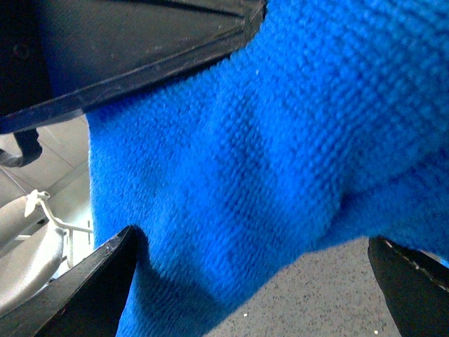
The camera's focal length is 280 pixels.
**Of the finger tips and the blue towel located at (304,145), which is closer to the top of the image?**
The blue towel located at (304,145)

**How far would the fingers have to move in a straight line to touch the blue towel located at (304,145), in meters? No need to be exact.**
About 0.05 meters

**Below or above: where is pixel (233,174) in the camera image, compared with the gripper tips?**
Above

